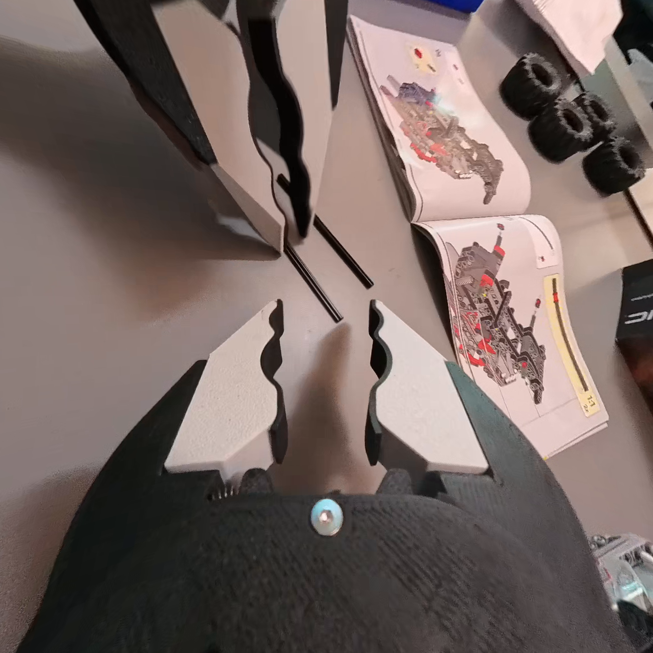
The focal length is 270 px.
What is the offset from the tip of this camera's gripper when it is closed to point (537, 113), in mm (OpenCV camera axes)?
(224, -211, 138)

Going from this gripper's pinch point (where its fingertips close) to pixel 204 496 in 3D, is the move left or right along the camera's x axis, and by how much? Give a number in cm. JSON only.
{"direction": "left", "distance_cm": 2.5}

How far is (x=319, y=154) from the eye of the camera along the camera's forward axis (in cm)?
13.7

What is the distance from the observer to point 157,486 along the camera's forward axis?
0.058 metres

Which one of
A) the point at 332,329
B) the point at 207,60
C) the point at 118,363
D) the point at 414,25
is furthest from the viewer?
the point at 414,25

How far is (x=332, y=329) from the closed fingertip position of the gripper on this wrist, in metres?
0.024

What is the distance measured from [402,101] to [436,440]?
0.272 m

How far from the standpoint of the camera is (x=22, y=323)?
4.88 inches

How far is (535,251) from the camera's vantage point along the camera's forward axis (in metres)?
0.220

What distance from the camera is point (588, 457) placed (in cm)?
20.8

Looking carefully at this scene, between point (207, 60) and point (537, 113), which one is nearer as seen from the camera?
point (207, 60)

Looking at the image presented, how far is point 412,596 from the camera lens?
0.041 m

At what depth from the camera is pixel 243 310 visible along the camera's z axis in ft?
0.512

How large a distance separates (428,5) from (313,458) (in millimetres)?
449

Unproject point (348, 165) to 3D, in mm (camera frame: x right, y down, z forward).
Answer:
(17, -121, 205)

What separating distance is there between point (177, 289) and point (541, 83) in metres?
0.415

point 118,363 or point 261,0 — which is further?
point 118,363

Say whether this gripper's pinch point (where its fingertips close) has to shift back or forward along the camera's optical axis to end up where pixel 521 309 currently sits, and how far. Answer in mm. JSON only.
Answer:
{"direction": "forward", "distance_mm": 63}

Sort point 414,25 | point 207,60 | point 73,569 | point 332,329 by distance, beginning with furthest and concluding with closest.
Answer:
point 414,25
point 332,329
point 207,60
point 73,569

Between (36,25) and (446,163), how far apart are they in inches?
10.78

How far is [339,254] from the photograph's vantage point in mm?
184

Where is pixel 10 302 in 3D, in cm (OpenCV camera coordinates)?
(-14.4, -1.1, 12.4)

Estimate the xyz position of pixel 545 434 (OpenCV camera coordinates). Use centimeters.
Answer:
(16.1, 7.9, 20.1)

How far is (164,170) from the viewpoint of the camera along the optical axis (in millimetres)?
161

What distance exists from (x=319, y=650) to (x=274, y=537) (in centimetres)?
1.5

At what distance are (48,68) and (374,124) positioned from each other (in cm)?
20.8

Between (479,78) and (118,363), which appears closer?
(118,363)
